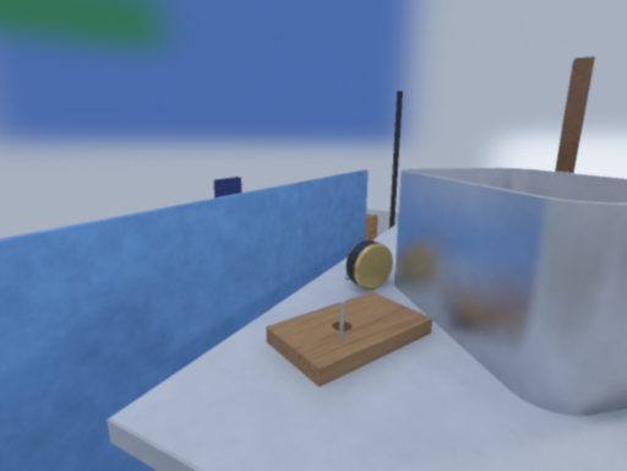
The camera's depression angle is 15°.
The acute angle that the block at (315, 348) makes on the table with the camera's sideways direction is 37°.
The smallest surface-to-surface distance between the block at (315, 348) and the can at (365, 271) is 46 mm.
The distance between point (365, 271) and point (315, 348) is 237 mm.
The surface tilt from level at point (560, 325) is 90°.
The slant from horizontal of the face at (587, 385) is 90°.
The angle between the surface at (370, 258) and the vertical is 1°.
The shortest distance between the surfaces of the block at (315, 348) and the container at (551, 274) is 21 mm.
